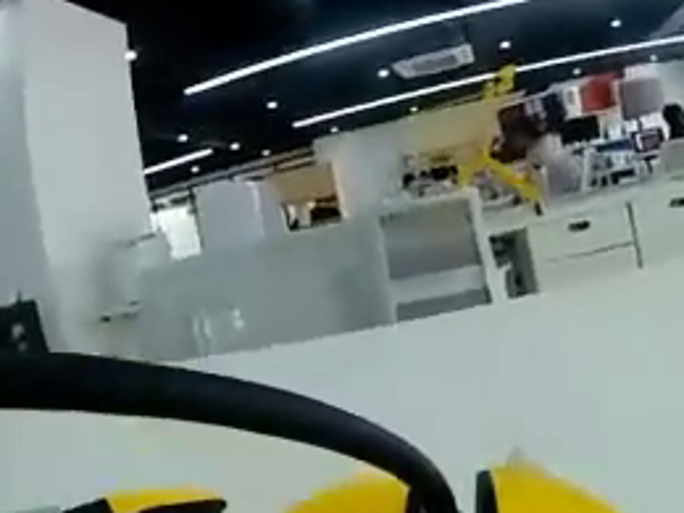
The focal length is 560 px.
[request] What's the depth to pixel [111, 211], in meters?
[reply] 3.076 m
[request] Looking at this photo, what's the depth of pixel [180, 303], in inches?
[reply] 36.2 in
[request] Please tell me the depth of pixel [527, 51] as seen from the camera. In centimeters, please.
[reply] 494.4 cm
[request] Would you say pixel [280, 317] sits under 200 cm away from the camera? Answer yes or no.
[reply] Yes
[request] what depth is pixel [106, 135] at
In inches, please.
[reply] 122.9 in
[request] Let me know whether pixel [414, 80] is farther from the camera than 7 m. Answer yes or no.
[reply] No
